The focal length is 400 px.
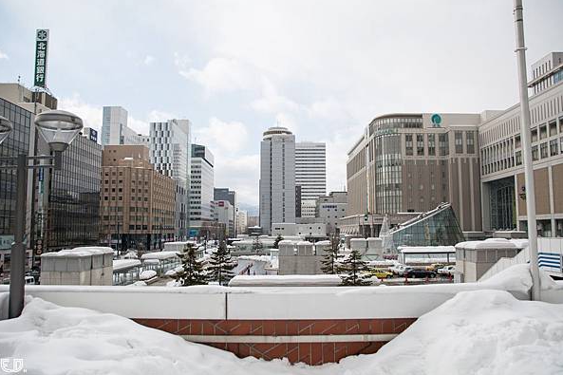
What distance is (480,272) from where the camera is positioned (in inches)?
551

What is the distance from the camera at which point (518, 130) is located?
64724 millimetres

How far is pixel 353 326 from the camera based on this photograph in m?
6.53

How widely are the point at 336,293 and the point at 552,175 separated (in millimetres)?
57987

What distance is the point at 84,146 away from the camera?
200 feet

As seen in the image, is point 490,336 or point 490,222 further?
point 490,222

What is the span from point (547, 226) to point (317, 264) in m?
41.9

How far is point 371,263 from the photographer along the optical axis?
1565 inches

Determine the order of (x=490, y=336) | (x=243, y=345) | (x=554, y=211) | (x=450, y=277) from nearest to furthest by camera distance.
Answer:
(x=490, y=336), (x=243, y=345), (x=450, y=277), (x=554, y=211)

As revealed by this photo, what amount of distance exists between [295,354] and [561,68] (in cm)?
6548

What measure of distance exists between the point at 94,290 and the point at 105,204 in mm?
78280

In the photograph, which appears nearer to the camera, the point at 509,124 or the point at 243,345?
the point at 243,345

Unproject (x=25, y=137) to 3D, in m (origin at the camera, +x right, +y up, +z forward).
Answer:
(-27.44, 5.38, 42.27)

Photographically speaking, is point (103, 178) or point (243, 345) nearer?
point (243, 345)

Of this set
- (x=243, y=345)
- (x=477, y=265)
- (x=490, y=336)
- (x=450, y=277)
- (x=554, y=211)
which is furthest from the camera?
(x=554, y=211)

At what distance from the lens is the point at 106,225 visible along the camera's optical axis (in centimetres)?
7747

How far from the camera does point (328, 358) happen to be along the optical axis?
6434mm

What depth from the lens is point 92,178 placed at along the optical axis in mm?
63617

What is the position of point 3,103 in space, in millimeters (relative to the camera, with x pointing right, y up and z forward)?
(-27265, 8187, 38707)

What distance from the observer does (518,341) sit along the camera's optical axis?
483 centimetres

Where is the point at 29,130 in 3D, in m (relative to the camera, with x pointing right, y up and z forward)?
(-27.64, 6.26, 43.40)

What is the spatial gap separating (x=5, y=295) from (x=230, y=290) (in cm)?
340

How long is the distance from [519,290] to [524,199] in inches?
2301
